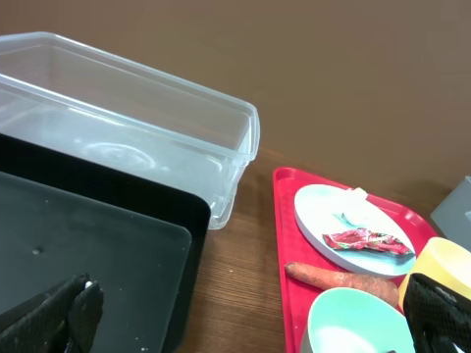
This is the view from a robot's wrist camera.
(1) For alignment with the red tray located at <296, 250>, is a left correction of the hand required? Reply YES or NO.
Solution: NO
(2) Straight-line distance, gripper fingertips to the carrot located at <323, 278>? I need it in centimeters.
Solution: 26.6
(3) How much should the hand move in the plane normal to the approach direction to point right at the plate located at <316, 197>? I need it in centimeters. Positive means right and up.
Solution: 10.0, -17.7
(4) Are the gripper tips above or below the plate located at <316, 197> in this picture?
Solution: below
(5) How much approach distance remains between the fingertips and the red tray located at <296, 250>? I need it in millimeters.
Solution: 242
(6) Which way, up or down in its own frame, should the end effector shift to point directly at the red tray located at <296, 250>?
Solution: down
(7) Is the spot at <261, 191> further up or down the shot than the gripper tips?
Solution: up
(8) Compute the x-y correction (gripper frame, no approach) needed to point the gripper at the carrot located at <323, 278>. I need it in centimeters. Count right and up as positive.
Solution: 7.6, -17.4
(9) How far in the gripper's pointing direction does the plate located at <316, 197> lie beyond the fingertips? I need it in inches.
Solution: 14.5
